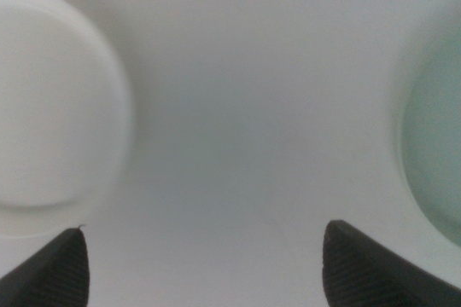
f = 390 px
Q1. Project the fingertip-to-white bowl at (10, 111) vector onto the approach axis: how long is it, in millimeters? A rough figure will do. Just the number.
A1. 185

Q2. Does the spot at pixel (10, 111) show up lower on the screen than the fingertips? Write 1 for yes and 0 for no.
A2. 0

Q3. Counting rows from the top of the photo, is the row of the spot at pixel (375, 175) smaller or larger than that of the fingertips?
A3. smaller

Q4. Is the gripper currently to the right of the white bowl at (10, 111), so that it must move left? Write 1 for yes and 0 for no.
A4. 1

